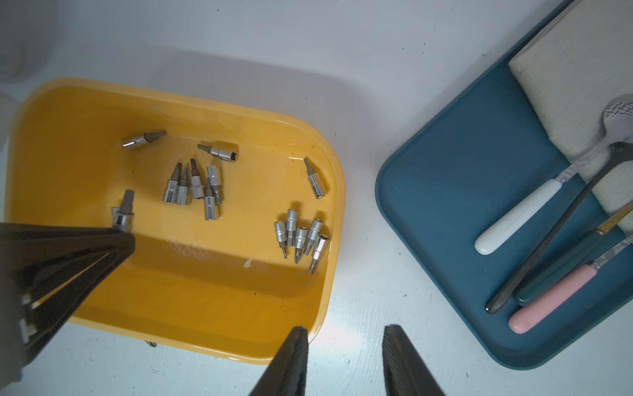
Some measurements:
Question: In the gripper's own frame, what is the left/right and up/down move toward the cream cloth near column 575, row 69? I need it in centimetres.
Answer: To line the gripper up with the cream cloth near column 575, row 69 in its own frame, it should move 19.7 centimeters to the right and 9.9 centimeters up.

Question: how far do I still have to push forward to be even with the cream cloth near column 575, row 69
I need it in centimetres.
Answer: Ignoring sideways offset, the cream cloth near column 575, row 69 is ahead of the fingertips along the approach axis by 14.4 centimeters.

